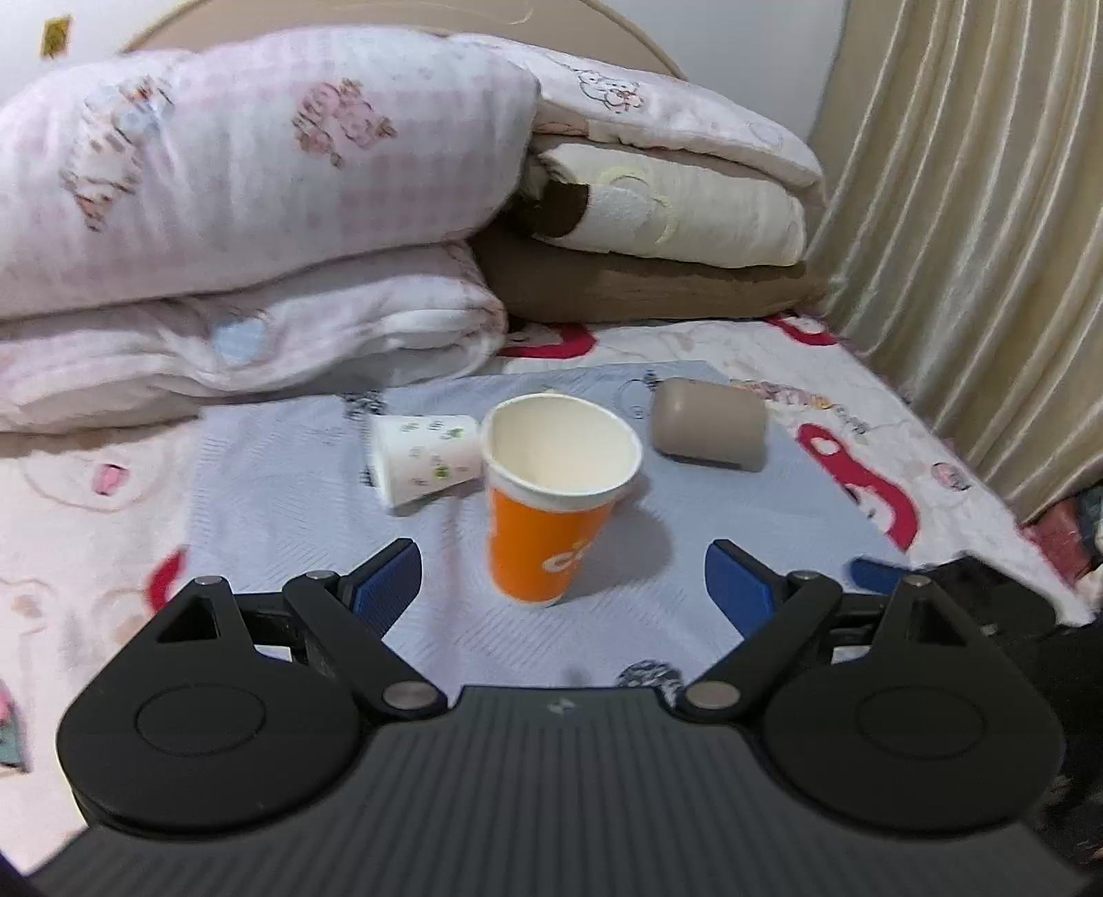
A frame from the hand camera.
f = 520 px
Horizontal direction for moving the orange paper cup at (x=551, y=504) to the grey-blue cloth at (x=276, y=497)? (left/right)
left

Which direction, right or left, gets the white floral cup at (x=424, y=459) over to the taupe cup at (x=710, y=425)?
right

The taupe cup at (x=710, y=425) wider than 0.05 m? Return a boolean.
True

Seen from the camera, does the orange paper cup at (x=551, y=504) appear farther or closer than the taupe cup at (x=710, y=425)?
closer

